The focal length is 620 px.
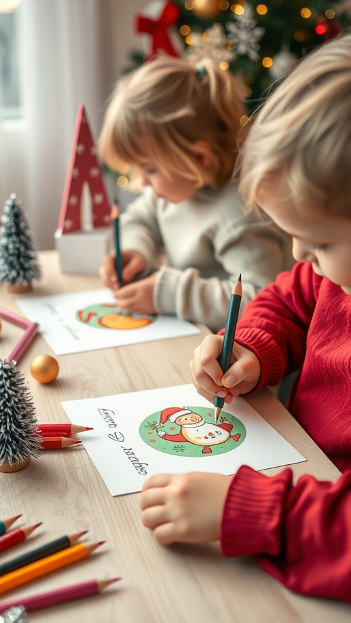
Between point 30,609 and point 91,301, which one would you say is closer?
point 30,609

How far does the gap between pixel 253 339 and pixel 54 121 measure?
5.30ft

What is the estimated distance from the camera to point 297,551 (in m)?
0.49

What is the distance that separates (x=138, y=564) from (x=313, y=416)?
0.37 meters

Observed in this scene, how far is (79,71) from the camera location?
2.16 meters

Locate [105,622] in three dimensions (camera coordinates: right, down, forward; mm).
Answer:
(-51, 227, 446)

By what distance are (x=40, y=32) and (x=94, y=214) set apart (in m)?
1.11

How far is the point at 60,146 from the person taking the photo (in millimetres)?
2212

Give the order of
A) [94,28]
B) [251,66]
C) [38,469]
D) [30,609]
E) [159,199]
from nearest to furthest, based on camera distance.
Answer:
[30,609], [38,469], [159,199], [251,66], [94,28]

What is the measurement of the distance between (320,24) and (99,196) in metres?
0.96

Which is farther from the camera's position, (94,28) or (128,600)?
(94,28)

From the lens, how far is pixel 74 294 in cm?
110

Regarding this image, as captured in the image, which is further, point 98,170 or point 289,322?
point 98,170

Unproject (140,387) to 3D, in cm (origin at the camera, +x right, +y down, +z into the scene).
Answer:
(-4, 10, 78)

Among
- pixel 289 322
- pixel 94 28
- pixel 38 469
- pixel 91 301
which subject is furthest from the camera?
pixel 94 28

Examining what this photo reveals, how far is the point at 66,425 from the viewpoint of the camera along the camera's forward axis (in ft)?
2.17

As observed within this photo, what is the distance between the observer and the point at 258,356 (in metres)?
0.79

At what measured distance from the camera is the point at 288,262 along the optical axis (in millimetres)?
1285

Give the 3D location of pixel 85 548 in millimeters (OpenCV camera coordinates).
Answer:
(-73, 193, 498)

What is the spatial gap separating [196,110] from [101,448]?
2.43 ft

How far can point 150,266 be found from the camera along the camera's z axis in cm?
124

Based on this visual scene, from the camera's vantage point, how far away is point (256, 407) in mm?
745

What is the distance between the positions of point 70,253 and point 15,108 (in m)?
1.21
